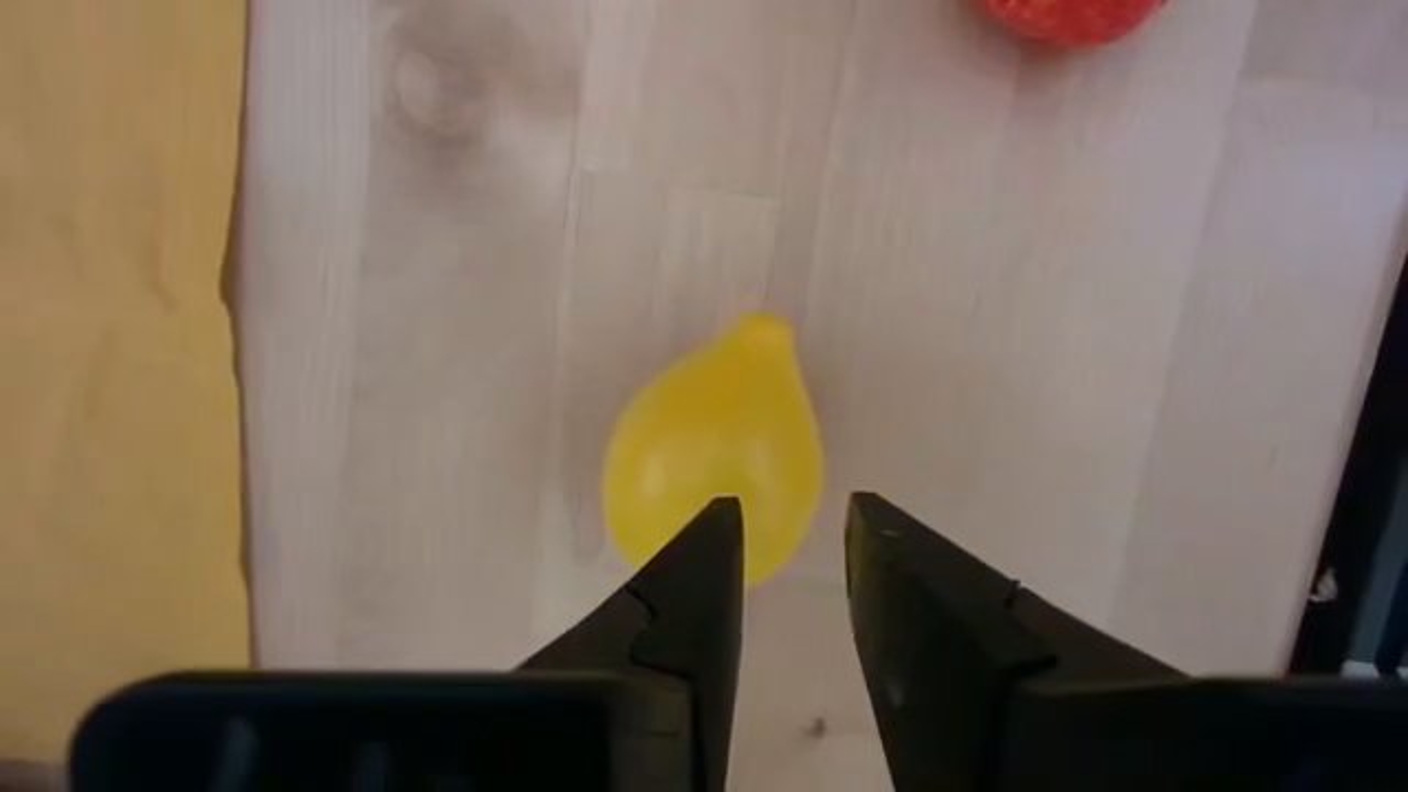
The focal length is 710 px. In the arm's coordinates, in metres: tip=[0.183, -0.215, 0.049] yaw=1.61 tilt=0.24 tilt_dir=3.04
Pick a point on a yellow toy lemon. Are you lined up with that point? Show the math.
Yellow toy lemon: pixel (716, 438)
Going straight down, the gripper lands at: (760, 490)
Offset right in the picture ≈ -0.009 m
Offset up in the picture ≈ 0.010 m
Picture right, in the arm's axes = (cos(yaw), sin(yaw)) = (cos(1.61), sin(1.61)) = (-0.039, 0.999)
Picture up, in the arm's axes = (-sin(yaw), cos(yaw)) = (-0.999, -0.039)
Move = offset right × picture right + offset up × picture up = -0.009 × (-0.039, 0.999) + 0.010 × (-0.999, -0.039) = (-0.010, -0.009) m
New position = tip + move = (0.183, -0.215) + (-0.010, -0.009) = (0.173, -0.224) m
Distance to move = √((-0.010)² + (-0.009)²) = 0.013 m
Lined up (within 0.02 m)? 0.013 < 0.02, so yes
